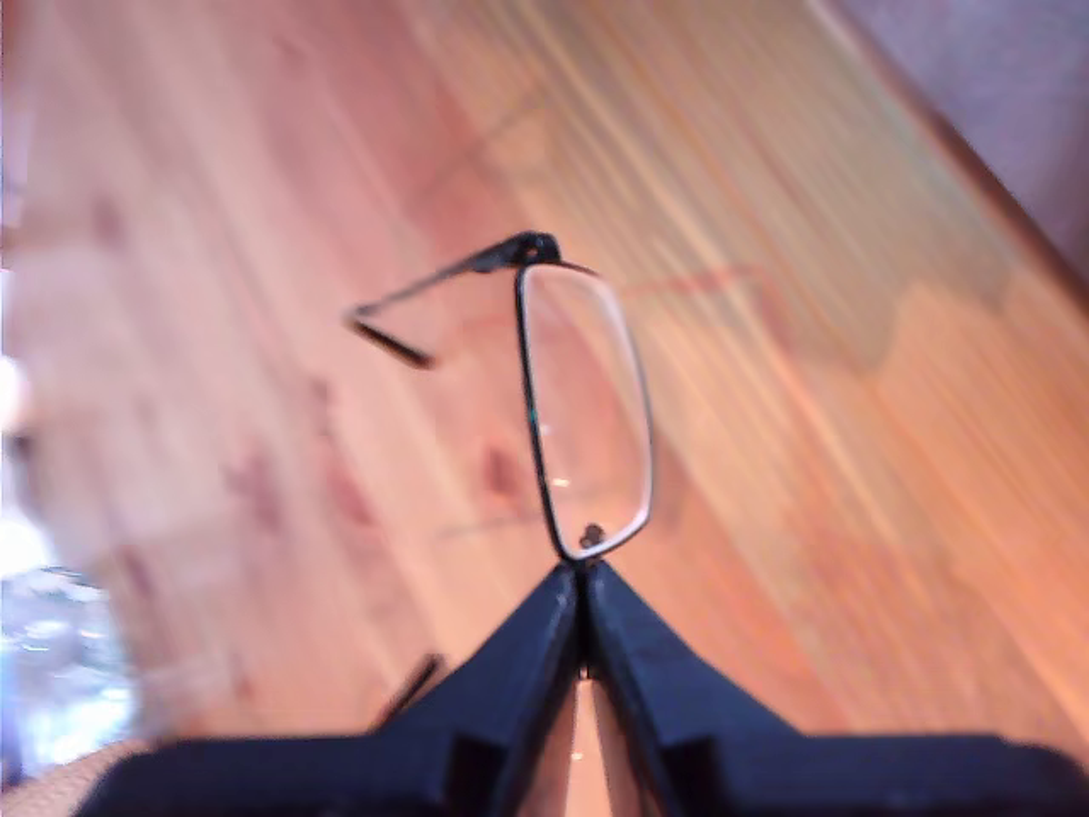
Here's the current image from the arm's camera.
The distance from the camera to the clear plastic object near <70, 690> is 544 mm.
